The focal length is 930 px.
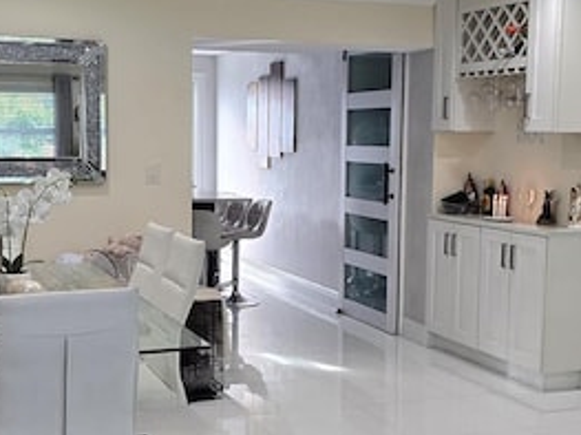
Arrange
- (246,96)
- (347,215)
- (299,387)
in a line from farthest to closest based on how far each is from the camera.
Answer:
(246,96)
(347,215)
(299,387)

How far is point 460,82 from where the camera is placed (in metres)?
5.75

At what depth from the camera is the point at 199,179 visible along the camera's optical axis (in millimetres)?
10226

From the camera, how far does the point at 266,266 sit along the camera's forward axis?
339 inches

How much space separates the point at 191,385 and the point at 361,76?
2.94 meters

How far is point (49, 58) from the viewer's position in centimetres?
508

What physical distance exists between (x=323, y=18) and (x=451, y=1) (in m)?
0.80

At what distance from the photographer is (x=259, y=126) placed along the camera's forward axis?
8.62 meters

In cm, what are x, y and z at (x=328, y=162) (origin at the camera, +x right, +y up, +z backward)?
(30, 44, -737)

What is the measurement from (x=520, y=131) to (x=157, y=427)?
2.82m

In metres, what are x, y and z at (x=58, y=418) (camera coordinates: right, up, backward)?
(-0.62, -0.53, -2.44)

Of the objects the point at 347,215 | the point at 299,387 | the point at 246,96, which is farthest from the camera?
the point at 246,96

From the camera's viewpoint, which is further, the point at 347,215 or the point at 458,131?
the point at 347,215

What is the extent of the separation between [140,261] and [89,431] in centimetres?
180

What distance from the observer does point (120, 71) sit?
5266 mm

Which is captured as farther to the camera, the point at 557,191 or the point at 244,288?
the point at 244,288

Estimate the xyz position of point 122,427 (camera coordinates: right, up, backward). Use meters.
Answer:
(-0.46, -0.58, -2.53)

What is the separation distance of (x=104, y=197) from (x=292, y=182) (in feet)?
9.62

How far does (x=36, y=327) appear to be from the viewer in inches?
92.2

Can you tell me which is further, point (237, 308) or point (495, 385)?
point (237, 308)

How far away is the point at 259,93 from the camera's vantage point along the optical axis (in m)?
8.55

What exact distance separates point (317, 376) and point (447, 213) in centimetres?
143

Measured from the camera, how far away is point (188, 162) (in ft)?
18.1
